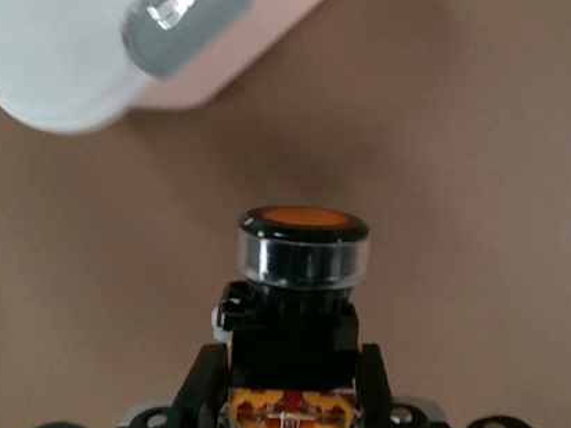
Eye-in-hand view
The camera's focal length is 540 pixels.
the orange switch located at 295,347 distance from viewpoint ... 135 millimetres.
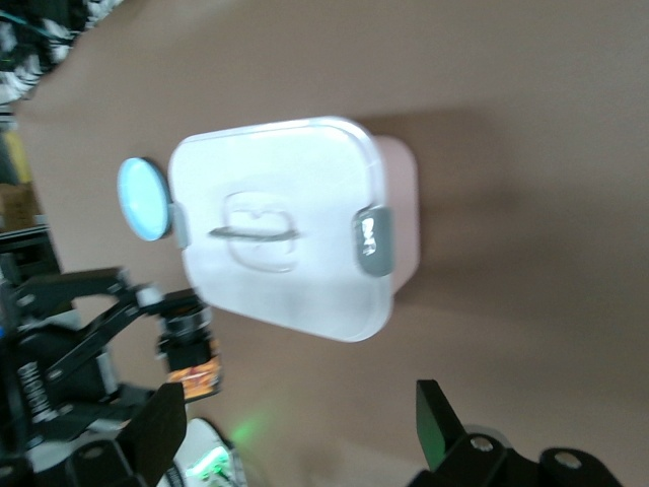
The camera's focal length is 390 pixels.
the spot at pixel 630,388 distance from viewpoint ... 412 millimetres.
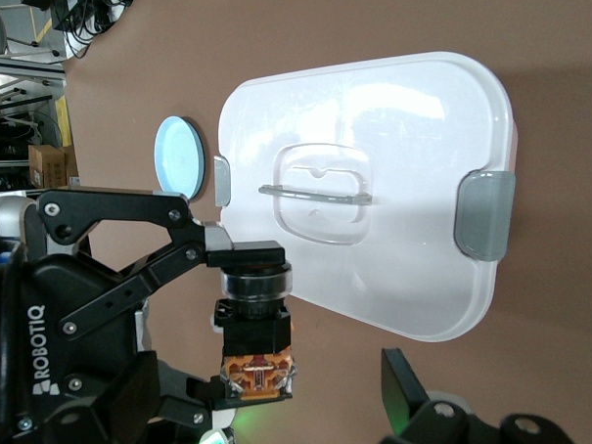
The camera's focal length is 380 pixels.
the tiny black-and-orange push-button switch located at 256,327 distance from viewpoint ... 183 millimetres.
